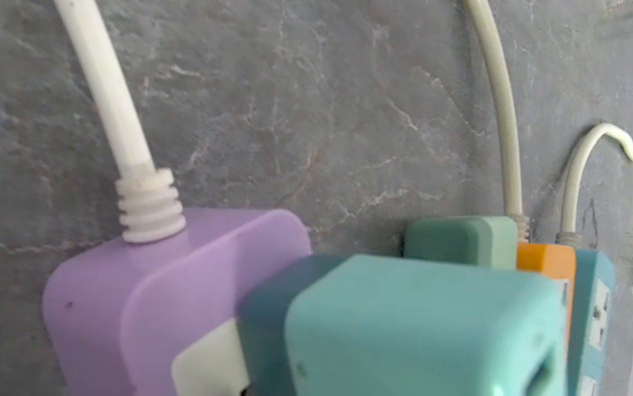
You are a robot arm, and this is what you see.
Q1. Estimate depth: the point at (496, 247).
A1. The point at (496, 247) is at a depth of 19.6 cm.

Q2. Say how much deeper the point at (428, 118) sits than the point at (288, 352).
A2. Depth-wise, the point at (428, 118) exceeds the point at (288, 352) by 13.6 cm.

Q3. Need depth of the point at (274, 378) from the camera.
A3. The camera's distance to the point at (274, 378) comes out to 8.6 cm.

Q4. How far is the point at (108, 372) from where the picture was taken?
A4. In this image, the depth of the point at (108, 372) is roughly 7.5 cm.

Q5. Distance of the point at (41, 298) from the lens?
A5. From where the picture was taken, the point at (41, 298) is about 8.7 cm away.

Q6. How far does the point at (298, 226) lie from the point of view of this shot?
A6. Judging by eye, the point at (298, 226) is 10.3 cm from the camera.

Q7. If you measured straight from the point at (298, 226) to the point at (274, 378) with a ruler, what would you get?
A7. Straight-line distance, the point at (298, 226) to the point at (274, 378): 3.0 cm.

